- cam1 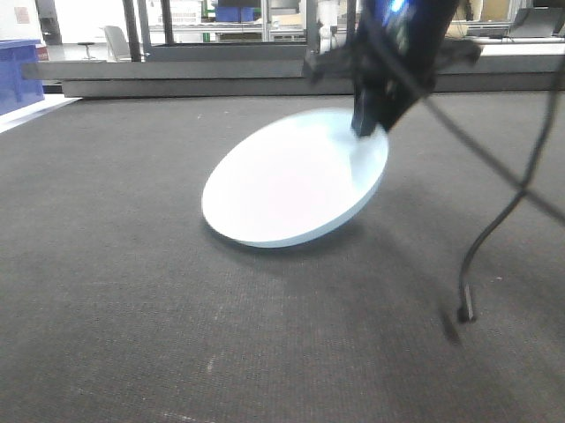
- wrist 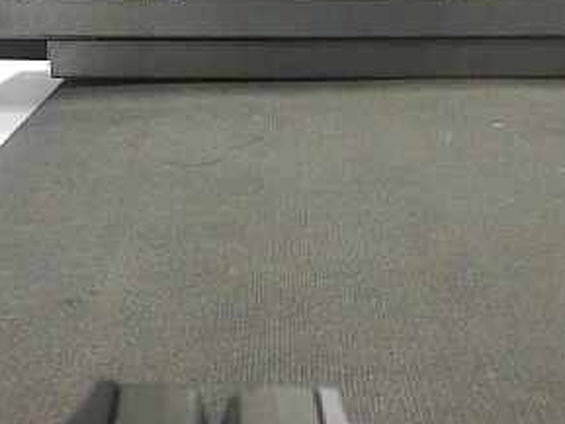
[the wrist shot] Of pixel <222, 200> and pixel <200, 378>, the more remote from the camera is pixel <222, 200>.
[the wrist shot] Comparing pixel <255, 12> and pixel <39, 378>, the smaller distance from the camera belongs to pixel <39, 378>.
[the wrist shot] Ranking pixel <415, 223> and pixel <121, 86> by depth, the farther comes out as pixel <121, 86>.
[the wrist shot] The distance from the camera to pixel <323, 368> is 43.9 centimetres.
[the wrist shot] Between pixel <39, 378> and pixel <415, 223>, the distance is 28.4 centimetres.
